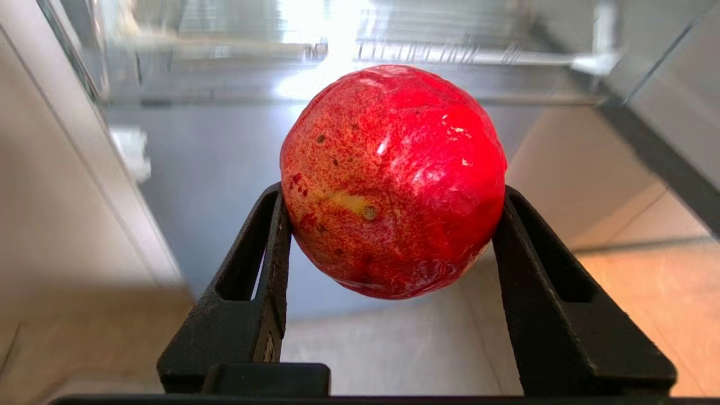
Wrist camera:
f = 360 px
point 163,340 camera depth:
90.3 cm.
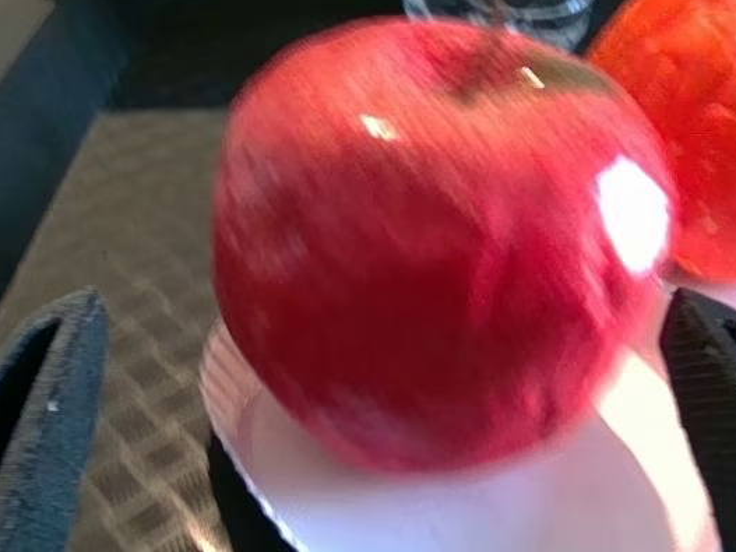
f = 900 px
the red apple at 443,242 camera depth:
12.6 cm.
